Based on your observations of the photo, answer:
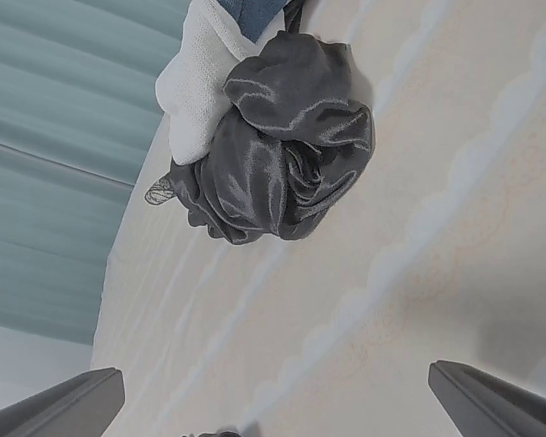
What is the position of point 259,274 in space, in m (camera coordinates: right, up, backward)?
(-0.010, -0.040, -0.240)

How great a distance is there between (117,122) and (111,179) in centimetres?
33.1

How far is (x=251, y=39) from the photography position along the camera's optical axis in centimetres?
26.8

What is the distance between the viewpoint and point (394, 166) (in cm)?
15.5

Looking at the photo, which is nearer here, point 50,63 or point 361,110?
point 361,110

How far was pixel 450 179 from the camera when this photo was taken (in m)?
0.126

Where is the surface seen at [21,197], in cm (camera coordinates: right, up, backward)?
(-139.5, 10.5, -157.7)

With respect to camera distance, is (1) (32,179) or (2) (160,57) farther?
(1) (32,179)

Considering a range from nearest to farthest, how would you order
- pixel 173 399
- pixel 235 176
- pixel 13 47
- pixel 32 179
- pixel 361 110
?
1. pixel 361 110
2. pixel 235 176
3. pixel 173 399
4. pixel 13 47
5. pixel 32 179

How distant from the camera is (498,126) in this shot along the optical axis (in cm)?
11.1

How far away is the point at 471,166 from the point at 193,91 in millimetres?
221

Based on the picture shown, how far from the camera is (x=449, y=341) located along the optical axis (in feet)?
0.359

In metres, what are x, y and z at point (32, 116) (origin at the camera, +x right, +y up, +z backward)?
(-1.158, 0.481, -1.345)

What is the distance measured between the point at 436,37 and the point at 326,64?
0.067 metres

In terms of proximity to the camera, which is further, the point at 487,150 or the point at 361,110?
the point at 361,110

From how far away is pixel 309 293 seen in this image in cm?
18.7

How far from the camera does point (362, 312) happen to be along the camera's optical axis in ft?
0.493

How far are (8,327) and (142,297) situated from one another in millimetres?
2521

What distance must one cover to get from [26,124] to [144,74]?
2.123 feet

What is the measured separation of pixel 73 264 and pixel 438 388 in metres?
2.289

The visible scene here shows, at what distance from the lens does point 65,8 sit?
43.70 inches

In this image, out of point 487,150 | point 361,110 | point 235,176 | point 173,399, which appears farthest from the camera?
point 173,399

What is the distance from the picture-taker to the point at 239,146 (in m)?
0.219
